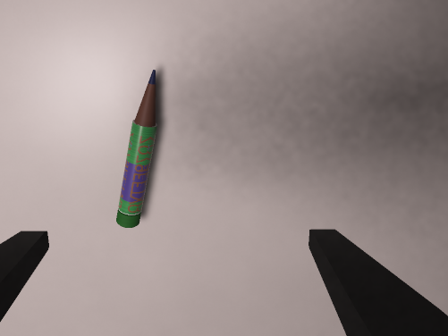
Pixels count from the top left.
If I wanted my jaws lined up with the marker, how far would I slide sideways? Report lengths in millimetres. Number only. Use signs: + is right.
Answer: -29
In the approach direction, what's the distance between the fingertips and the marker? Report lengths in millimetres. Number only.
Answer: 81
